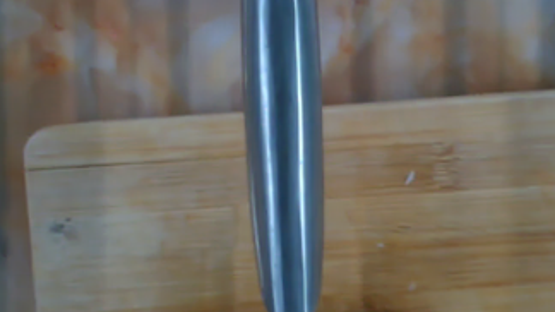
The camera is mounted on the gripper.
Checking: how far is pixel <120, 266> from my camera right now? Report lengths in cm. 32.2
From where this photo was taken, how far away is pixel <386, 18>? Report lengths in cm. 33.5
I want to know how far pixel <187, 206> is from pixel <120, 266>. Report lengths in cm. 3.7
Depth reading at pixel <523, 132>? Report lengths in cm. 31.6
What distance is pixel <192, 192> from the camera at? Report lengths in cm. 32.1
Can you tell how far pixel <446, 108> is from the camera? Report lengths in cm. 31.7
What distance is there between pixel <340, 2> and pixel <386, 18>? Report lengths in cm. 2.1
